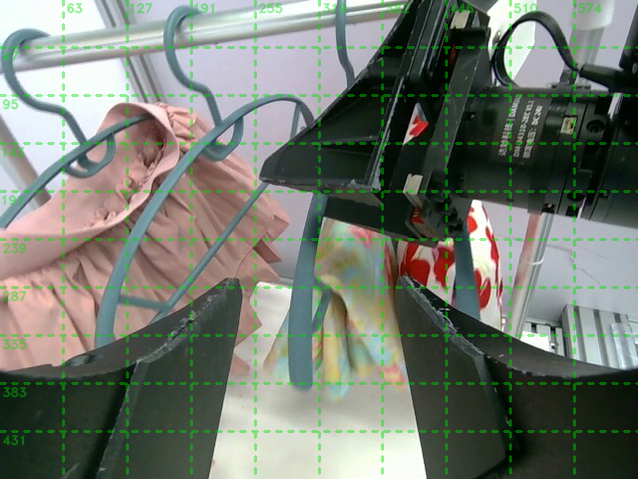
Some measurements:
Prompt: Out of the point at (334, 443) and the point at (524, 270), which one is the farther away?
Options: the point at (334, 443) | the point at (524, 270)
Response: the point at (334, 443)

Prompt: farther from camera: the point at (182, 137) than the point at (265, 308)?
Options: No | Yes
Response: No

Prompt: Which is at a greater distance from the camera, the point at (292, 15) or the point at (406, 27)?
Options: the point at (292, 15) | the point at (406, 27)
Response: the point at (292, 15)

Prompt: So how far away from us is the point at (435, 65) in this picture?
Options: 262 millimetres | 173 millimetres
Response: 173 millimetres

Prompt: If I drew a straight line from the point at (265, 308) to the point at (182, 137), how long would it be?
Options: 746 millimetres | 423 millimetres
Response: 423 millimetres

